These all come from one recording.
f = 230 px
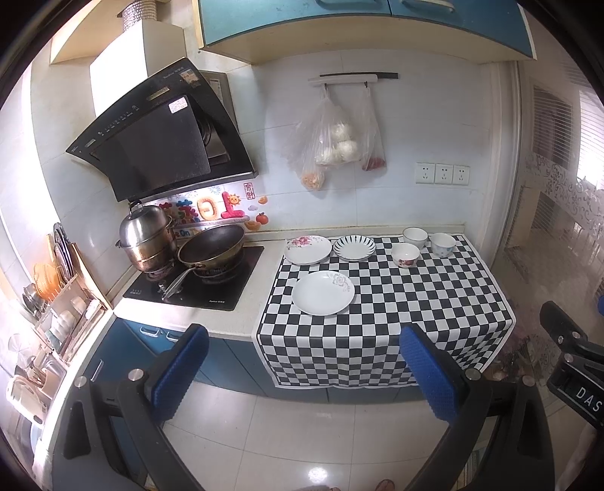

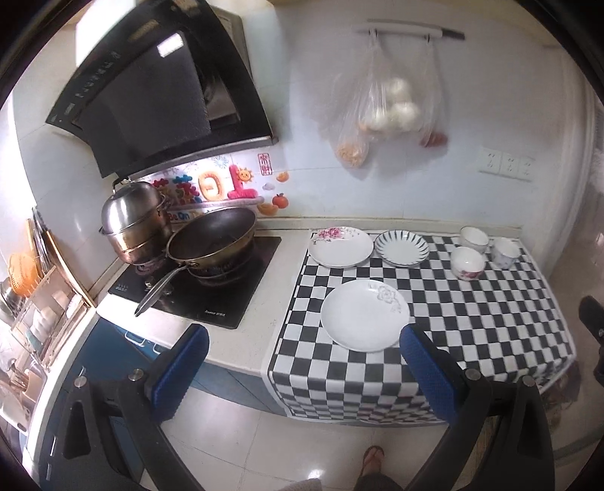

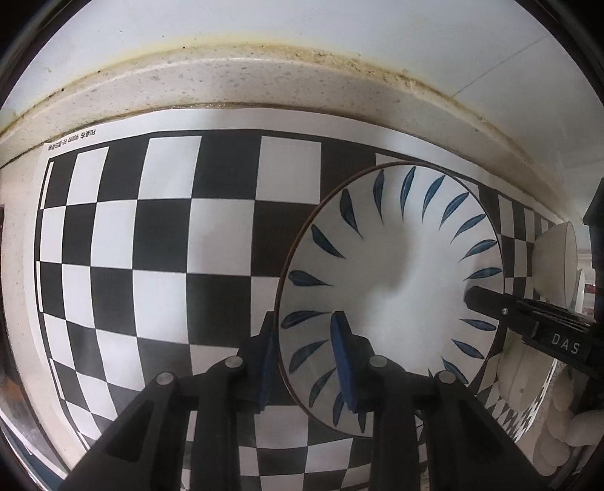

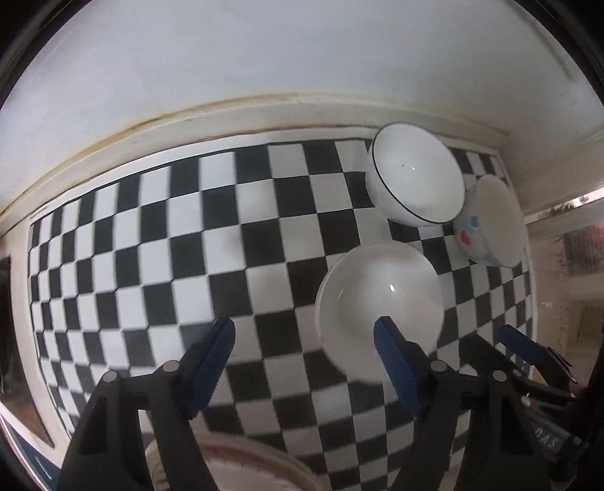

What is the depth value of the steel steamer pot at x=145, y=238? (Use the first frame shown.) 35.0 in
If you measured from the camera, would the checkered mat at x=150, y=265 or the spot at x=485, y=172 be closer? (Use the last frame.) The checkered mat at x=150, y=265
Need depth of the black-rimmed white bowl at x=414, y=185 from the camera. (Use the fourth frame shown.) 9.9 in
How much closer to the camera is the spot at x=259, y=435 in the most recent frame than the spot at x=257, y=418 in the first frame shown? 36.1 in
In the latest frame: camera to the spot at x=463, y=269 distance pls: 9.8 in
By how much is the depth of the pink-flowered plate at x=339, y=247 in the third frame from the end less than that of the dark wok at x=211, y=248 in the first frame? 9.2 in
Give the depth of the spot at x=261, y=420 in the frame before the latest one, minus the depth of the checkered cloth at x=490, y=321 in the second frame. -12.5 in
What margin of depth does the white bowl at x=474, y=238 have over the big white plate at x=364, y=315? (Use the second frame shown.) 3.8 in
